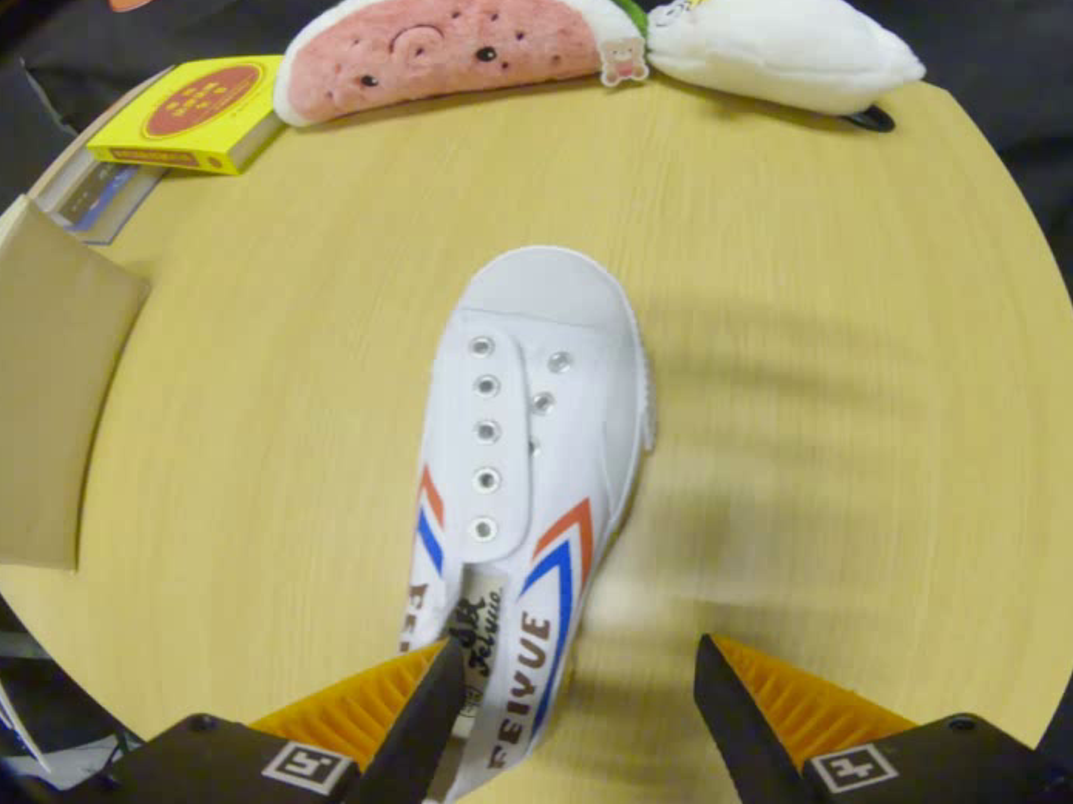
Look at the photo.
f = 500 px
Can you estimate how wide the white canvas shoe at (527,483) actually is?
A. 6.7cm B. 13.4cm C. 3.3cm D. 1.7cm

A

In terms of distance to the camera, which is greater: the round wooden table at (831,408) or the white canvas shoe at (527,483)?
A. the round wooden table B. the white canvas shoe

A

